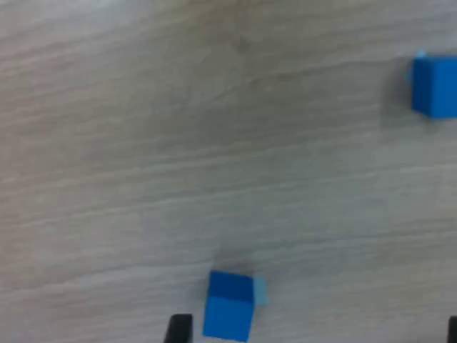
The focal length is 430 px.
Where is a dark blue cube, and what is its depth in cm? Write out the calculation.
Pixel: (229, 312)
Edge pixels: (207, 303), (253, 309)
Span in the image = sqrt((253 - 207)**2 + (309 - 303)**2) = 46 px
Actual span ~ 2.5 cm
Distance from the camera = focal length * actual span / span in the image = 430 * 2.5 / 46 = 23.4 cm
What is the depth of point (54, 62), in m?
0.22
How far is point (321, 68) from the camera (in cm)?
22.0
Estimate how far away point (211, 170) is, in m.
0.24
